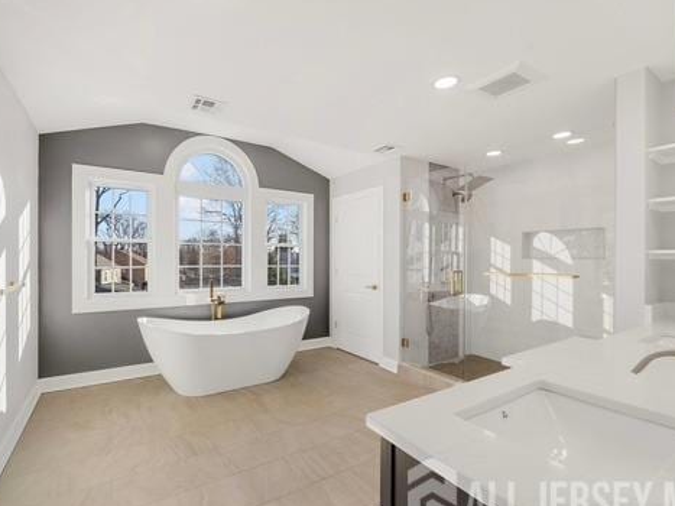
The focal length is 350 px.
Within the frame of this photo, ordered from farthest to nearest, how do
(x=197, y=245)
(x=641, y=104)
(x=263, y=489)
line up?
1. (x=197, y=245)
2. (x=641, y=104)
3. (x=263, y=489)

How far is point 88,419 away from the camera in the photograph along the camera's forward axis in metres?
2.43

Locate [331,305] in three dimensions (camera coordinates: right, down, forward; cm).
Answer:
(-11, 70, 470)

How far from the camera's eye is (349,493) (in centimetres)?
184

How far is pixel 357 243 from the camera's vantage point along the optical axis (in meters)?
4.30

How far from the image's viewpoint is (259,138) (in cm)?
392

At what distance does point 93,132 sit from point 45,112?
0.60 meters

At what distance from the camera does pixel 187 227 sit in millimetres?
3723

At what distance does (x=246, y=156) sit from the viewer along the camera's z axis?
158 inches

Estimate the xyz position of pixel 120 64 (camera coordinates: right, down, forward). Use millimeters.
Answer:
(-1297, -1122, 1969)

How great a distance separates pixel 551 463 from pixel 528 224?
12.4 feet

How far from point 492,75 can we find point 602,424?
1907 mm

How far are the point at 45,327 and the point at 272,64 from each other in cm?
296

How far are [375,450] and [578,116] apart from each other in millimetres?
2802

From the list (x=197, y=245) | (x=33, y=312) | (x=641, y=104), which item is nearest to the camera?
(x=641, y=104)

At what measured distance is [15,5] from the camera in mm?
1478

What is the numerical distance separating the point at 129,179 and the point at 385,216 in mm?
2667

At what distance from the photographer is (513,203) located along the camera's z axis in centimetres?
419

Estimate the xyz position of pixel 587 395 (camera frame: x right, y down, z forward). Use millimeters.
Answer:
(708, 409, 1097)

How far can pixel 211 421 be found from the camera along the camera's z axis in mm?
2515

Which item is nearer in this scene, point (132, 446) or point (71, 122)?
point (132, 446)

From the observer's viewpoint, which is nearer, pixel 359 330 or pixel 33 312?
pixel 33 312

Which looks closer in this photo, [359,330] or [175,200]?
[175,200]
